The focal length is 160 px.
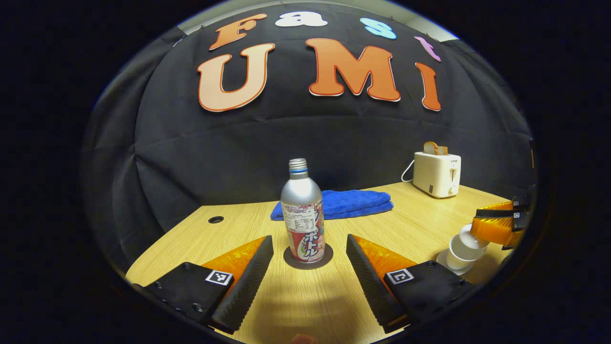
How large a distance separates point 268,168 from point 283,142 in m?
0.112

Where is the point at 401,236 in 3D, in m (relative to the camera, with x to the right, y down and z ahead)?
(0.201, 0.146, 0.248)

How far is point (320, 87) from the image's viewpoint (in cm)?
42.8

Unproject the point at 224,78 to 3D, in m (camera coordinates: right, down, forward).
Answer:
(-0.280, -0.378, 0.375)

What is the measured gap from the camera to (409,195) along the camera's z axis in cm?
45.2

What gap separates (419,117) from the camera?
46.7 centimetres

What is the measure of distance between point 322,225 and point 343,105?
0.441m

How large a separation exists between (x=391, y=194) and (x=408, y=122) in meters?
0.335

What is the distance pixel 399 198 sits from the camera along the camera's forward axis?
0.451 m

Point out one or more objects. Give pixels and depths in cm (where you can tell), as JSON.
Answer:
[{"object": "white cup", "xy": [462, 252]}, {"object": "bottle", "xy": [302, 215], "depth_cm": 19.8}, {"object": "folded blue cloth", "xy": [355, 202], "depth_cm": 40.1}, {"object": "white toaster", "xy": [437, 175], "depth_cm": 36.7}, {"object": "dark round coaster", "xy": [288, 255], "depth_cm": 25.3}, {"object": "table", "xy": [228, 225], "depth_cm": 38.3}]

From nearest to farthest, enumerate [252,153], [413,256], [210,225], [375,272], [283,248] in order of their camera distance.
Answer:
1. [375,272]
2. [413,256]
3. [283,248]
4. [210,225]
5. [252,153]

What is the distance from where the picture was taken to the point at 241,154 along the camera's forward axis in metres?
0.473

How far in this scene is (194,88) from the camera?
1.180ft

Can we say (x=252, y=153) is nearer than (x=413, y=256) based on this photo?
No

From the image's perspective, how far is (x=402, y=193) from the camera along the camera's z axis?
1.590ft

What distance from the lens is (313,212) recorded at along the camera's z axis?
201 millimetres

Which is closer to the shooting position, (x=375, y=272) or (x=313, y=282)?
(x=375, y=272)

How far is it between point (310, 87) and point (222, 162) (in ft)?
1.350
